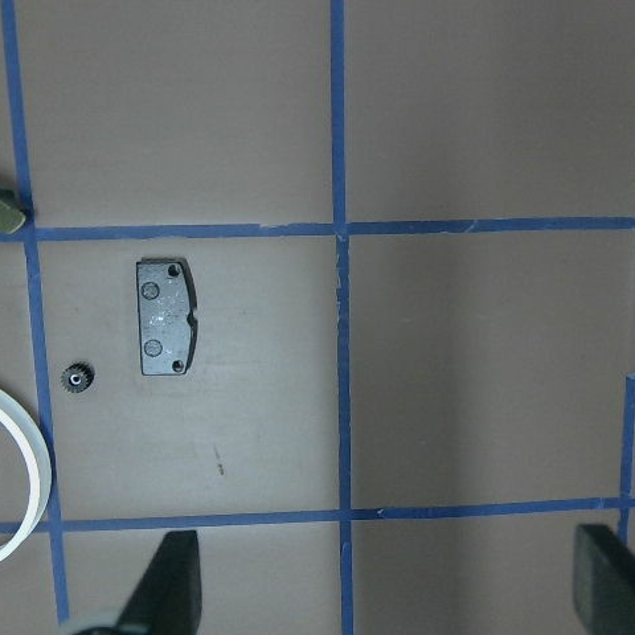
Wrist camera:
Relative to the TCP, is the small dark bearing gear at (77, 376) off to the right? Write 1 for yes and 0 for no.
0
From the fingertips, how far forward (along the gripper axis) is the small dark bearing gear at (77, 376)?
Roughly 12.8in ahead of the tips.
